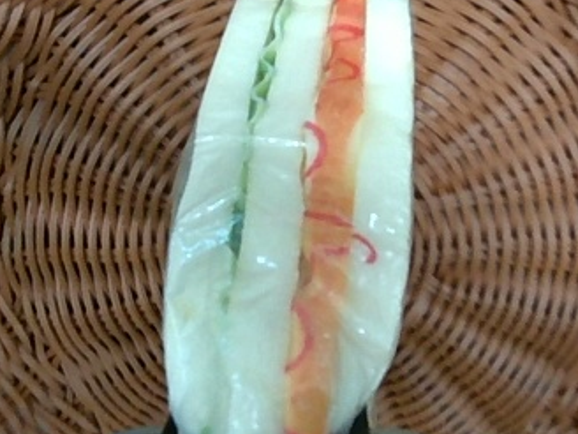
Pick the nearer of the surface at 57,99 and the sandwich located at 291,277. Closer: the sandwich located at 291,277
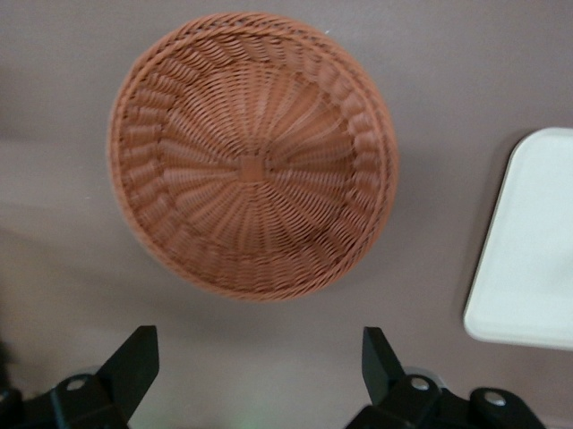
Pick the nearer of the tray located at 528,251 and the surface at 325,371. Closer: the tray located at 528,251
